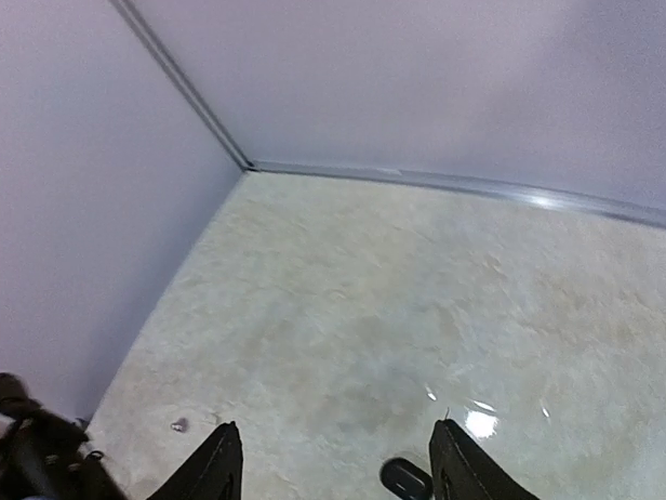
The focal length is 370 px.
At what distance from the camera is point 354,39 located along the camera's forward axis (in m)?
0.445

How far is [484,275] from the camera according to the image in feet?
1.509

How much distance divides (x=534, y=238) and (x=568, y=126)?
0.160 metres

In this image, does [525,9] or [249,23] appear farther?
[249,23]

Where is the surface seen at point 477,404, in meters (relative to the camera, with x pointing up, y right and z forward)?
(-0.175, 0.164, 0.373)

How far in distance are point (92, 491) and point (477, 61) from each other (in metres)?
0.563

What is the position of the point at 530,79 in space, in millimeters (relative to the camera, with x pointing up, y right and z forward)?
(204, 236, 366)

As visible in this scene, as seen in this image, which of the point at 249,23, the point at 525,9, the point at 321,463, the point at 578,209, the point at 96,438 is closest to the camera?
the point at 525,9

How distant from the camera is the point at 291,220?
2.222 ft

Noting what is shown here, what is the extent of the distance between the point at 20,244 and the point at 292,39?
58.4 centimetres

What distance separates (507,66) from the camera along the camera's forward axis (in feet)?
1.211

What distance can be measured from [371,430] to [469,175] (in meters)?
0.408

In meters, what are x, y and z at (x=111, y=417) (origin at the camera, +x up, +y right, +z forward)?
(-0.326, -0.432, 0.581)

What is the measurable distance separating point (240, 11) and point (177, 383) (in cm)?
61.6

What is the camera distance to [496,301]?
1.420 ft

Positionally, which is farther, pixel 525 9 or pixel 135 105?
pixel 135 105

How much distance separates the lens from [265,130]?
2.403 ft

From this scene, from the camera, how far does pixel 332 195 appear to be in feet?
2.200

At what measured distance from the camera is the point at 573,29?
28.3 centimetres

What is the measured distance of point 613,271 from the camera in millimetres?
379

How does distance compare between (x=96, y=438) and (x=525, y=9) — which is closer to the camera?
(x=525, y=9)

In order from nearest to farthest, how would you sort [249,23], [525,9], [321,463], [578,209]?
[525,9], [321,463], [578,209], [249,23]

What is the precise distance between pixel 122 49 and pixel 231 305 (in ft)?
1.806
